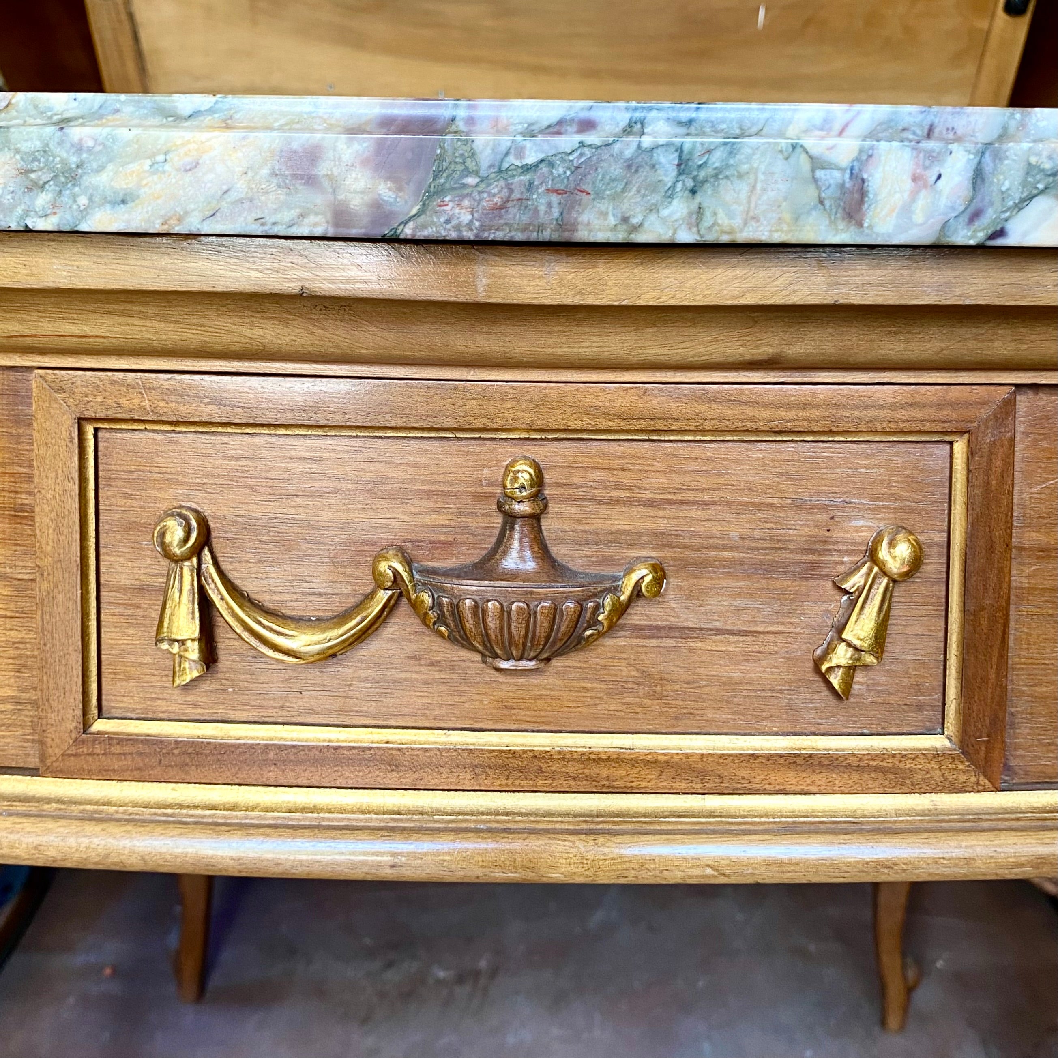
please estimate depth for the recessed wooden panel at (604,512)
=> 320 millimetres.
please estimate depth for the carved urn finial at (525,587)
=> 313 millimetres.
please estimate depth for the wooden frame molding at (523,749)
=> 334 millimetres.
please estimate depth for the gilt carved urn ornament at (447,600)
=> 317 millimetres.
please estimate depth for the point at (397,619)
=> 328 millimetres.
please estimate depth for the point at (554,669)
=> 332 millimetres.
